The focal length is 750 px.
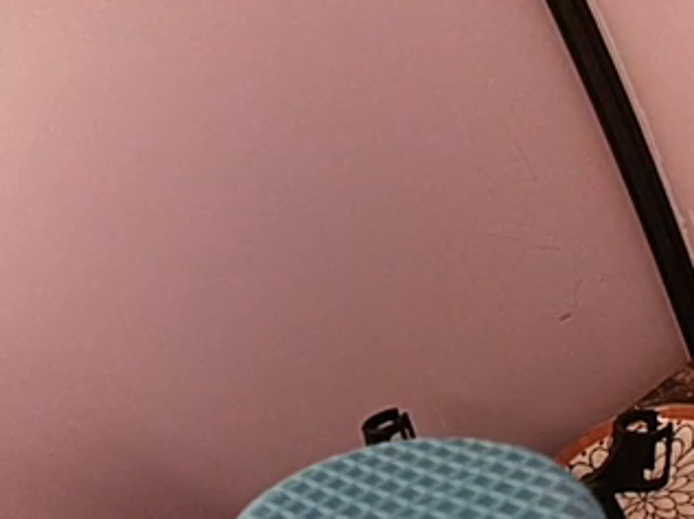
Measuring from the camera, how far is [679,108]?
69.2 cm

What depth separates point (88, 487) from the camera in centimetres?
67.5

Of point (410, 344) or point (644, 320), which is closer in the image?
point (410, 344)

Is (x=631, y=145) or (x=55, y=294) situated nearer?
(x=55, y=294)

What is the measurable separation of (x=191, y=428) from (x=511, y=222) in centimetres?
38.3

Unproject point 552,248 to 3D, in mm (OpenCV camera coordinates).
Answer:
(220, -14, 787)

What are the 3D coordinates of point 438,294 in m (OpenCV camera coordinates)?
(0.093, 0.035, 0.756)

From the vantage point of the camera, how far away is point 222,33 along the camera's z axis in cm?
67.1

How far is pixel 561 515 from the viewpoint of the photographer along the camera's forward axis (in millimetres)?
64

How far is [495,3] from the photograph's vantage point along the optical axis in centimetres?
74.0

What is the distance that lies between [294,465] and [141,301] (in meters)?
0.222

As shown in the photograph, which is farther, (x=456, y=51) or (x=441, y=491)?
(x=456, y=51)

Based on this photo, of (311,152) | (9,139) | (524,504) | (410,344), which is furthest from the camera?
(410,344)

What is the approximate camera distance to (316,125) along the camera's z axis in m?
0.704

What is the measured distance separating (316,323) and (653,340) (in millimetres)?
409

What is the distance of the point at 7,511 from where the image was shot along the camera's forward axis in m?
0.654

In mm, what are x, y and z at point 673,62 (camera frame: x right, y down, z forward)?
(308, -199, 665)

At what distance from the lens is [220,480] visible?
27.96 inches

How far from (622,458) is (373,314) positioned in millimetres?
345

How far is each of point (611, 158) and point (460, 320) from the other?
0.252 meters

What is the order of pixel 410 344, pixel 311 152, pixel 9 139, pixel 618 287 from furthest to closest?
pixel 618 287 > pixel 410 344 > pixel 311 152 > pixel 9 139

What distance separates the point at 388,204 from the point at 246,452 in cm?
27.8

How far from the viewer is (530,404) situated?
0.797 metres
